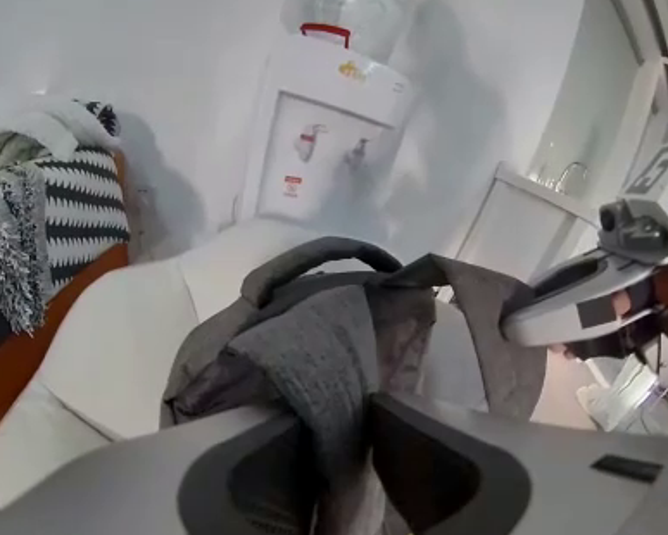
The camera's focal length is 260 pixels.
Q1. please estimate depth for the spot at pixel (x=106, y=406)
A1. The camera is 23.0 centimeters from the spot at pixel (x=106, y=406).

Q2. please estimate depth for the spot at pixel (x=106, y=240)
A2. The camera is 43.7 centimeters from the spot at pixel (x=106, y=240).

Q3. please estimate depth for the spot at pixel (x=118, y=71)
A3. The camera is 45.0 centimeters from the spot at pixel (x=118, y=71).

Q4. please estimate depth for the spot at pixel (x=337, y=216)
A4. The camera is 57.9 centimeters from the spot at pixel (x=337, y=216).

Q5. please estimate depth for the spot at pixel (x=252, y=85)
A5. The camera is 58.9 centimeters from the spot at pixel (x=252, y=85).

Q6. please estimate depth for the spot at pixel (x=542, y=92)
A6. The camera is 86.8 centimeters from the spot at pixel (x=542, y=92).

